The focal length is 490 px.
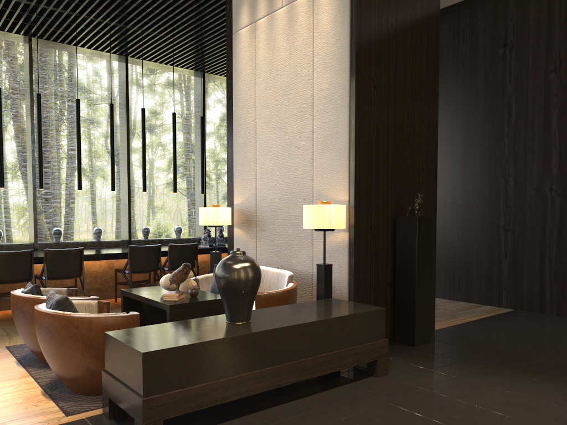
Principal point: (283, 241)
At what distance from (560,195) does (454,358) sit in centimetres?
294

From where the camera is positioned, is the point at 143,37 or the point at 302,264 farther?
the point at 143,37

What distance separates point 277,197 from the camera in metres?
5.28

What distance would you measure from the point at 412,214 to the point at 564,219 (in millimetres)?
2257

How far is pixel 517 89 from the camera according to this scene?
6.22 m

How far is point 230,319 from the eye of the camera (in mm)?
3209

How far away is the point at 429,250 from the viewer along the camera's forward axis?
182 inches

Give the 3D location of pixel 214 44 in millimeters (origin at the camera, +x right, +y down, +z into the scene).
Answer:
(-1102, -3127, 7776)

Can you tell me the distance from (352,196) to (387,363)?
150 cm

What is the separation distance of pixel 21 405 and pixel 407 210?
3.63 metres

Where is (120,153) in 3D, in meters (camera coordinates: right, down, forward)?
(-2.89, -1.57, 8.69)

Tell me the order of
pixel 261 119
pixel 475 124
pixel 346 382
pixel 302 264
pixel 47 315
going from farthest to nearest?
pixel 475 124
pixel 261 119
pixel 302 264
pixel 346 382
pixel 47 315

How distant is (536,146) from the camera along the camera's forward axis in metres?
6.07

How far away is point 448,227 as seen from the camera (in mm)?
7056

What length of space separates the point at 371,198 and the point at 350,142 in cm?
55

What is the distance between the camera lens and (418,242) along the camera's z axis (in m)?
4.50

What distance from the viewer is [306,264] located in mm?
4942

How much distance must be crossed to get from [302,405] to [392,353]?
1459 millimetres

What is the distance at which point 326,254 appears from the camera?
4.70m

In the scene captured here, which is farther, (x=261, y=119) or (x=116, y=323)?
(x=261, y=119)

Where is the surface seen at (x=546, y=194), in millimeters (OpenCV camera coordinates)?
(3212, -575, 5993)

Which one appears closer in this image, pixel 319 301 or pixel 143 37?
pixel 319 301

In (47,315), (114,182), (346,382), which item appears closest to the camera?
(47,315)
